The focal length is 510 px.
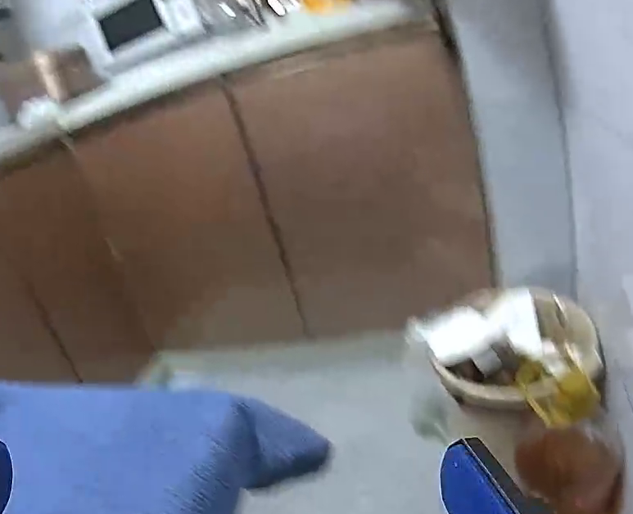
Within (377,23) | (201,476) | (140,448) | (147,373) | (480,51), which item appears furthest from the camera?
(147,373)

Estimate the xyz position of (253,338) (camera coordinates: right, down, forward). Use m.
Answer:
(-0.156, 0.203, 1.247)

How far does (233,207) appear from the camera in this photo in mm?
1098

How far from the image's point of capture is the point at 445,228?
1.029 metres

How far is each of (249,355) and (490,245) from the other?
0.655 meters

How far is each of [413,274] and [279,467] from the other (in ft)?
2.241

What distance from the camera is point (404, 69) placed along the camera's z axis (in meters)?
0.900

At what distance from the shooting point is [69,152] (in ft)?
3.624

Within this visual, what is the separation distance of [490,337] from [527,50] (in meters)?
0.442

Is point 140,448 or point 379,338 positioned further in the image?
point 379,338

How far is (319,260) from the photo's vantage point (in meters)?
1.117

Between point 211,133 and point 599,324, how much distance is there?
0.820 m

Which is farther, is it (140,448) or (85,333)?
(85,333)

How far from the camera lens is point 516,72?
70.1 cm

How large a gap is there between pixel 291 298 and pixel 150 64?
0.932 meters

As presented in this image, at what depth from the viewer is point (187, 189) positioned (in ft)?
3.605

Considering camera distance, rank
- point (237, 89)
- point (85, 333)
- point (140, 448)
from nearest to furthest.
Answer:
point (140, 448)
point (237, 89)
point (85, 333)

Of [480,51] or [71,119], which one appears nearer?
[480,51]

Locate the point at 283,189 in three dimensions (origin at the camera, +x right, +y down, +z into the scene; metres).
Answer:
(-0.067, -0.142, 1.057)

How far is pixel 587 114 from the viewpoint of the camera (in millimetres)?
574

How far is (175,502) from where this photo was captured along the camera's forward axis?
35.2 centimetres

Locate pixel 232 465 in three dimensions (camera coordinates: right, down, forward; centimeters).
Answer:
(-7.1, 18.4, 41.5)

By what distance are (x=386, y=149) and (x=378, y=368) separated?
1.759 feet
